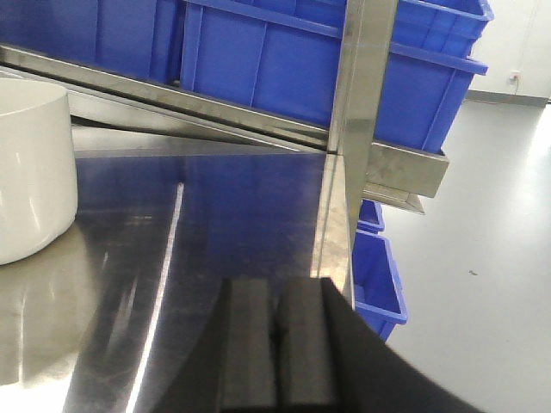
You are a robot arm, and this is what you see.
I need to know which is nearer the camera, pixel 40,230 or pixel 513,205. Should be pixel 40,230.
Can you see a blue crate? True or false? True.
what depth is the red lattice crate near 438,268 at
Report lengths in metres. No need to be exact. This photo doesn't show any red lattice crate.
pixel 313,67 vs pixel 287,324, which is further away The farther one is pixel 313,67.
